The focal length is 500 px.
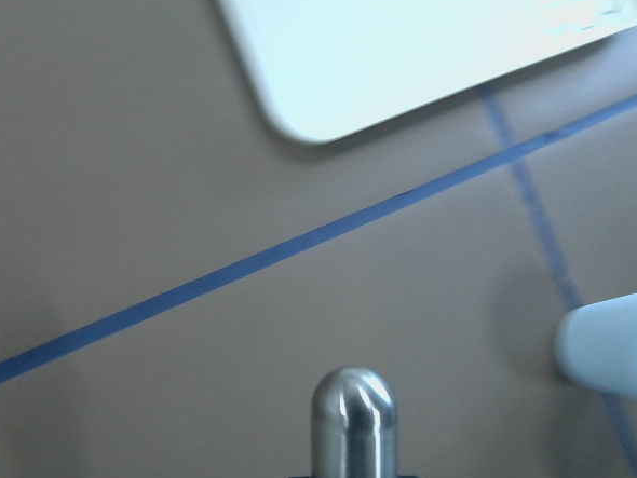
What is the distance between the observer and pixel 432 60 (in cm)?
35.6

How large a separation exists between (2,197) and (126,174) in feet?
0.201

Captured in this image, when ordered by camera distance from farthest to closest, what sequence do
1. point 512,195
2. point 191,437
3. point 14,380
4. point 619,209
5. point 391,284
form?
point 619,209 > point 512,195 > point 391,284 > point 191,437 > point 14,380

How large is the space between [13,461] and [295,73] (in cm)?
26.2

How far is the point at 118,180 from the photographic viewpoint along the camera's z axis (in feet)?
0.904

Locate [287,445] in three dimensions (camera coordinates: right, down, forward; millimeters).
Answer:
(-17, 116, 283)

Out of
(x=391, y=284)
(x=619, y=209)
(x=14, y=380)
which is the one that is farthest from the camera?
(x=619, y=209)

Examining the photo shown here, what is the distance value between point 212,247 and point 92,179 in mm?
73

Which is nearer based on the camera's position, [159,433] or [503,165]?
[159,433]

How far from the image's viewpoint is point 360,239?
318mm

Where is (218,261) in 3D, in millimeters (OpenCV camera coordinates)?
(-57, 13, 286)

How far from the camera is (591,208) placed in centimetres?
38.5

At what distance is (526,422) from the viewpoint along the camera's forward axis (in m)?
0.336

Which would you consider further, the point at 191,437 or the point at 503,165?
the point at 503,165

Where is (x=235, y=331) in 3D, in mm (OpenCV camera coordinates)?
(-47, 52, 283)

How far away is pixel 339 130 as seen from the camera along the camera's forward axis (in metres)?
0.324

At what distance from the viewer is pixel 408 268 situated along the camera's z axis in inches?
12.82

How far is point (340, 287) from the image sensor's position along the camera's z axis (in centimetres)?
30.8

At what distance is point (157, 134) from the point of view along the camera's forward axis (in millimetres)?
287

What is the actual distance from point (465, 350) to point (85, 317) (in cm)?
23.0

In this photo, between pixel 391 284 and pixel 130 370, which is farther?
pixel 391 284

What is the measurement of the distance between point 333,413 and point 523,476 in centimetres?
26.0

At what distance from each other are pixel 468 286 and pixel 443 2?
20.8 cm
